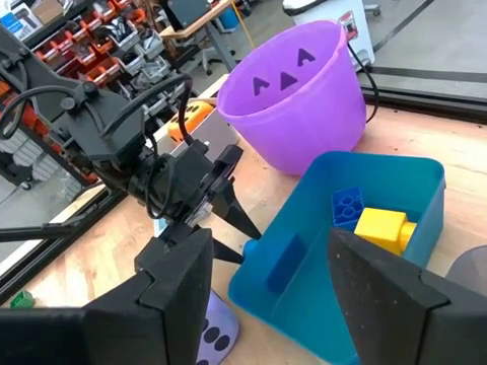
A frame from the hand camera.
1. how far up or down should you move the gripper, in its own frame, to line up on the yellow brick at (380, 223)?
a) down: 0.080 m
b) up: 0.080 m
a) down: 0.080 m
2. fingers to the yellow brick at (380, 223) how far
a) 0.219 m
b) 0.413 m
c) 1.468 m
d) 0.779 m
a) 0.219 m
